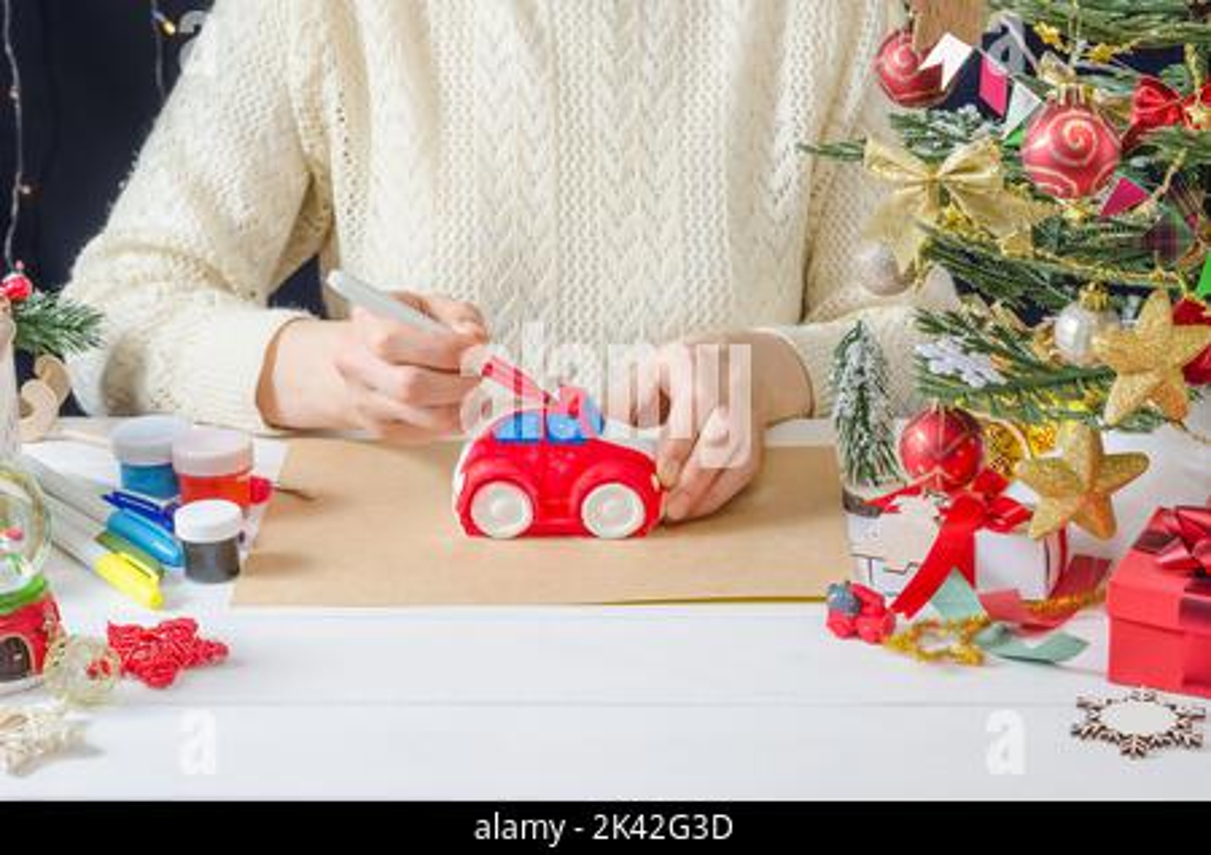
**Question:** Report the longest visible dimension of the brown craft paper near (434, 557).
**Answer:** 0.30m

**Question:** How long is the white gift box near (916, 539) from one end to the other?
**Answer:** 0.11m

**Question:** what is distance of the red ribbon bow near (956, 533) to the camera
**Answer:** 1.35m

